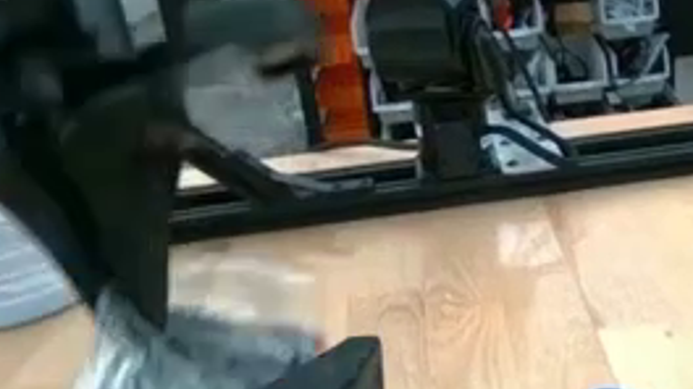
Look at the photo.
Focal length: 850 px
What's the distance to point (318, 95) from the camera position, in millimeters? Tell me briefly. Answer: The z-distance from the camera to point (318, 95) is 2705 millimeters.
Point (213, 277) — depth, in millimeters? Tell me briefly. Answer: Along the camera's viewing axis, point (213, 277) is 615 millimeters out.
Give the depth of point (444, 269) relative to the camera. Report lengths in millimeters. Tell me briefly. Answer: In camera coordinates, point (444, 269) has a depth of 564 millimeters.
Is point (578, 335) nearer to the point the photo was taken from than point (279, 264)? Answer yes or no. Answer: Yes.
please estimate depth for point (56, 282)
Report lengths in millimeters. Tell me briefly. Answer: Point (56, 282) lies at roughly 597 millimeters from the camera.
I'd like to know the distance between point (279, 264) and point (578, 335). Report lengths in millimeters. Tell me briefly. Answer: The distance from point (279, 264) to point (578, 335) is 237 millimeters.
What's the length of the vector from point (318, 95) to point (213, 277), in millimeters? Tell me briefly. Answer: As the crow flies, point (318, 95) to point (213, 277) is 2120 millimeters.
camera to point (660, 321) distance pls
Report lengths in millimeters. Tell me briefly. Answer: Seen from the camera, point (660, 321) lies at a depth of 448 millimeters.
